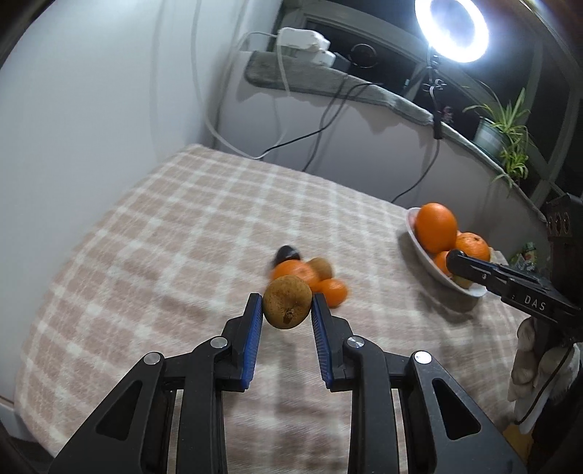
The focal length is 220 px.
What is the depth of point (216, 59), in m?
0.313
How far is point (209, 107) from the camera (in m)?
0.395
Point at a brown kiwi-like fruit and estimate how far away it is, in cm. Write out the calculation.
Position in the image: (288, 295)
Edge pixels: (287, 275), (287, 328)
Size in pixels = 328 - 275 = 53 px
Real size ≈ 2.9 cm
Depth = focal length * real size / size in pixels = 220 * 2.9 / 53 = 12.0 cm
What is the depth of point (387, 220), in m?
0.335
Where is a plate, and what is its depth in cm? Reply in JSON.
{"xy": [476, 290], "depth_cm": 22.9}
